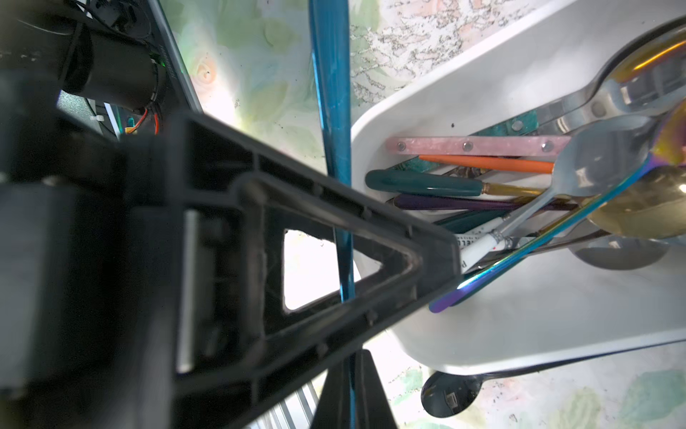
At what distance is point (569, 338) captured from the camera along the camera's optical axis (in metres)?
0.15

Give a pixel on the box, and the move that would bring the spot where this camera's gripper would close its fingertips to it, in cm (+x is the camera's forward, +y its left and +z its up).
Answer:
[520,315], offset (8.3, -12.9, -1.5)

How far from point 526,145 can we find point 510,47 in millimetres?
60

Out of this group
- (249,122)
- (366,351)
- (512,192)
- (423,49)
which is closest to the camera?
(366,351)

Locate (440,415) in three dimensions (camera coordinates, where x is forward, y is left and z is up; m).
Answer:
(0.207, -0.082, -0.156)

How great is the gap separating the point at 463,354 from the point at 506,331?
0.128ft

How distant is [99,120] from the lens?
29.8 centimetres

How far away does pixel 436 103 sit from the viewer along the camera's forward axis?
159 millimetres

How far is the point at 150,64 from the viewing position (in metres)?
0.24

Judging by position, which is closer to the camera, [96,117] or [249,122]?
[249,122]

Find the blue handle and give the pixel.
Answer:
(329, 93)

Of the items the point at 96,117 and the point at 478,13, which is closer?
the point at 478,13

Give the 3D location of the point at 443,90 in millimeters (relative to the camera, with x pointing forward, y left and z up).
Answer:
(146, -60, 73)

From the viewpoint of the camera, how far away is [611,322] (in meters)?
0.15

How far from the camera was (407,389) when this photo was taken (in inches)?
9.14

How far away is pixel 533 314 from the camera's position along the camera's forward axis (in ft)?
0.58

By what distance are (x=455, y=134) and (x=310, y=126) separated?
0.12 metres

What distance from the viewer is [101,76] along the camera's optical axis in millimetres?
204

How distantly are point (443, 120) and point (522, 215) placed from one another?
83 millimetres
